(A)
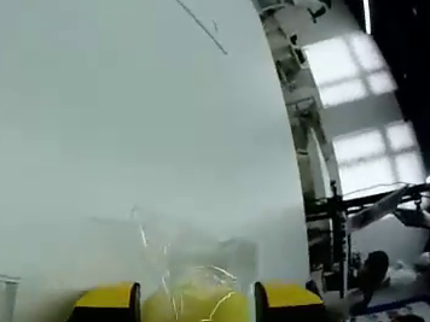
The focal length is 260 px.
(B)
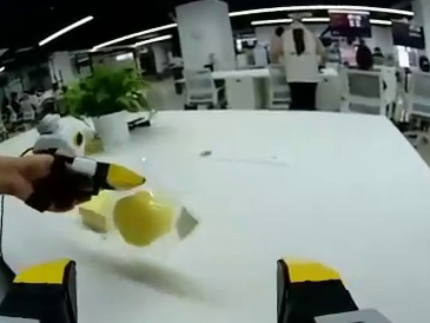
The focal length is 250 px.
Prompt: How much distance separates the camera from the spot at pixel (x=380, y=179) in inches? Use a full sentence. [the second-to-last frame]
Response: The distance from the camera to the spot at pixel (x=380, y=179) is 151.3 in.

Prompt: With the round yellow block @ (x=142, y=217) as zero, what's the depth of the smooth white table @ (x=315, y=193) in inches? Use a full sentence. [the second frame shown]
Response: The offset in depth of the smooth white table @ (x=315, y=193) relative to the round yellow block @ (x=142, y=217) is 7.7 in.

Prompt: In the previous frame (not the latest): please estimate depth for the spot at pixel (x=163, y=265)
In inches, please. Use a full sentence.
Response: The distance between the lens and the spot at pixel (x=163, y=265) is 5.8 in.

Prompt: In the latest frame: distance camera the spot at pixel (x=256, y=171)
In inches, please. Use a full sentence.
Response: From the lens, the spot at pixel (x=256, y=171) is about 24.4 in away.

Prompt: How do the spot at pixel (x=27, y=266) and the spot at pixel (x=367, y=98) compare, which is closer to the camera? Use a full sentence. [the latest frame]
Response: Of the spot at pixel (x=27, y=266) and the spot at pixel (x=367, y=98), the camera is closer to the spot at pixel (x=27, y=266).

